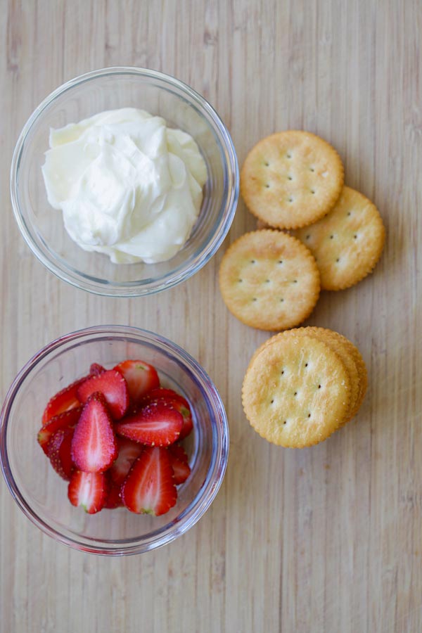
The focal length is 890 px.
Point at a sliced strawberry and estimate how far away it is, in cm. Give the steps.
Location: (94, 437)
Opposite edges: (92, 472), (96, 393)
Size in the image = √((96 - 92)² + (472 - 393)²) = 79 px
Physical size ≈ 3.3 cm
Depth = focal length × physical size / size in the image = 890 × 3.3 / 79 = 37.2 cm
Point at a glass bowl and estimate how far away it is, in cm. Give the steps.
Location: (112, 98)
Opposite edges: (63, 278), (179, 81)
Size in the image = √((179 - 63)² + (278 - 81)²) = 229 px
Physical size ≈ 10.2 cm
Depth = focal length × physical size / size in the image = 890 × 10.2 / 229 = 39.6 cm
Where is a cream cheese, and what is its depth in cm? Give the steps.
Location: (125, 185)
Opposite edges: (50, 137), (193, 226)
Size in the image = √((193 - 50)² + (226 - 137)²) = 168 px
Physical size ≈ 7.1 cm
Depth = focal length × physical size / size in the image = 890 × 7.1 / 168 = 37.6 cm
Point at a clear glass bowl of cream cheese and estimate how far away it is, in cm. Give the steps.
Location: (124, 181)
Opposite edges: (84, 289), (162, 74)
Size in the image = √((162 - 84)² + (289 - 74)²) = 229 px
Physical size ≈ 10.0 cm
Depth = focal length × physical size / size in the image = 890 × 10.0 / 229 = 38.9 cm
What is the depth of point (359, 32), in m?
0.41
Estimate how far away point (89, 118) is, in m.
0.39
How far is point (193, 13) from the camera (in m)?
0.41
